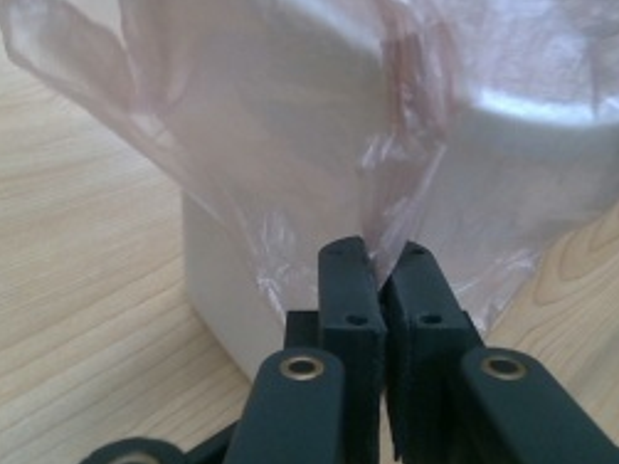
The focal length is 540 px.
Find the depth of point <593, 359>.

~25.8 centimetres

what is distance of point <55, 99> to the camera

~30.4 centimetres

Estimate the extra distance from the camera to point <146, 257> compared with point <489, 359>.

~17.3 centimetres

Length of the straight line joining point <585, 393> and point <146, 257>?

~21.2 centimetres

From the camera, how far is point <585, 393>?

~24.3 centimetres

